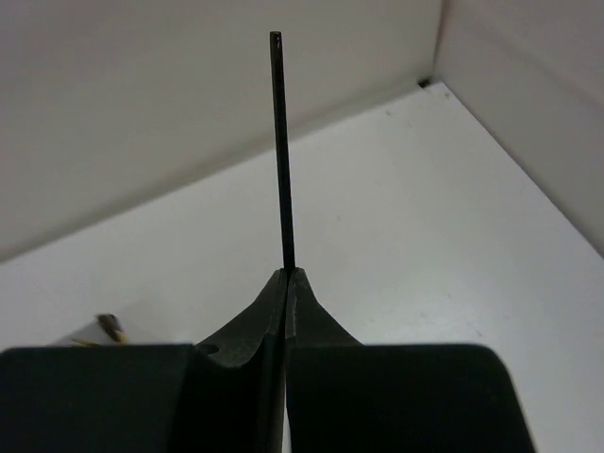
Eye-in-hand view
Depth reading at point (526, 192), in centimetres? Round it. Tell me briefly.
Depth: 50 centimeters.
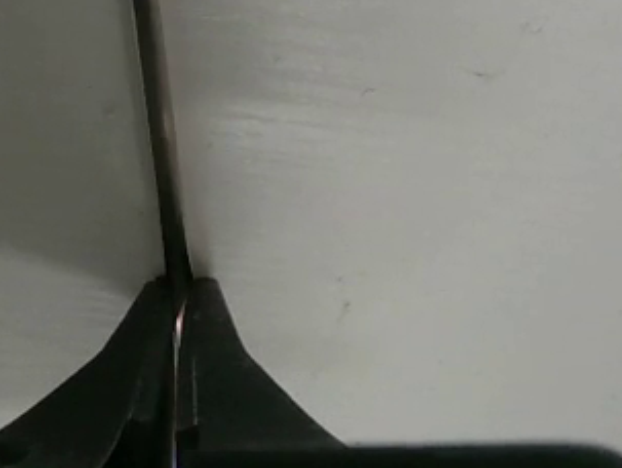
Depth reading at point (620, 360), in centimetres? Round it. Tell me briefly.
Depth: 20 centimeters.
